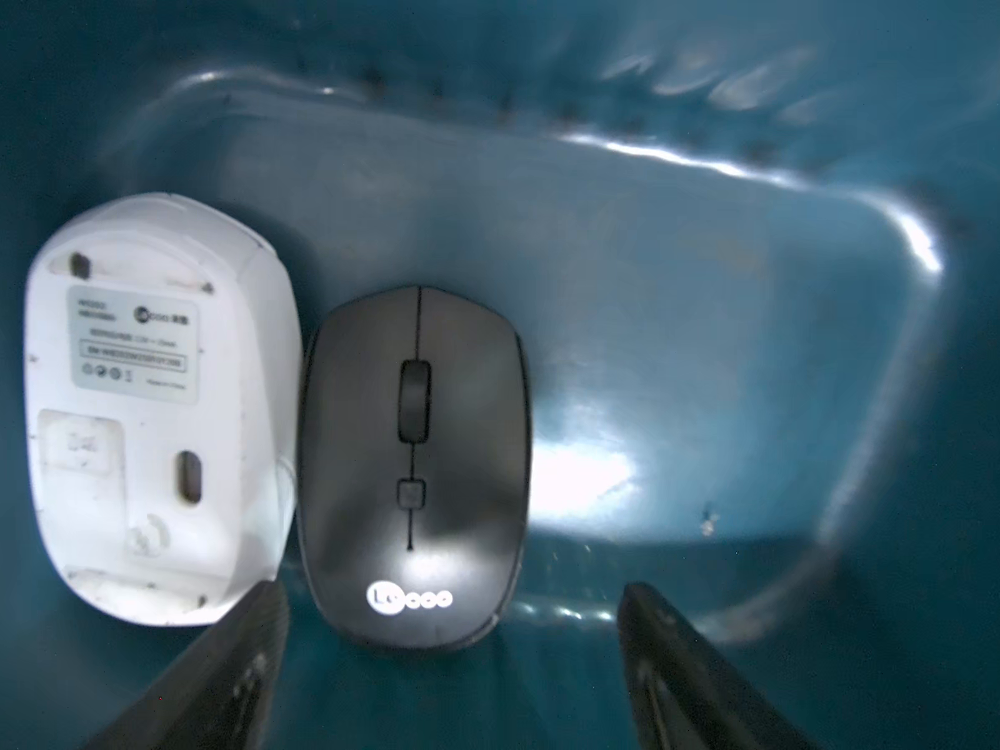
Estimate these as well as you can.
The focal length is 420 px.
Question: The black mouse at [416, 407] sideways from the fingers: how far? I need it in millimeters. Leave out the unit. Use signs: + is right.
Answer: -9

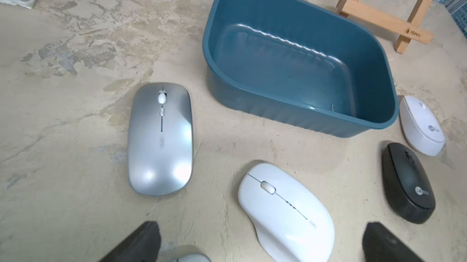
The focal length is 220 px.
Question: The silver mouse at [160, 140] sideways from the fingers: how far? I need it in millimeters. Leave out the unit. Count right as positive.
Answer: -93

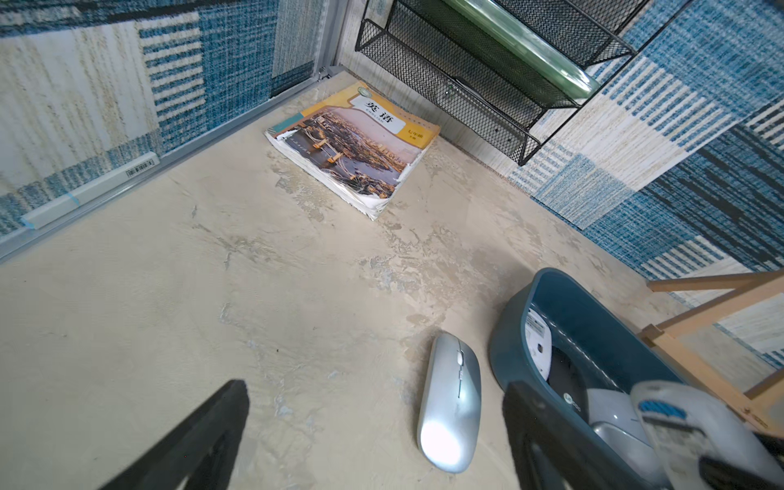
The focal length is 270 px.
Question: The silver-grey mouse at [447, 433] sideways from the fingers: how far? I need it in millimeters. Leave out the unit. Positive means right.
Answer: +56

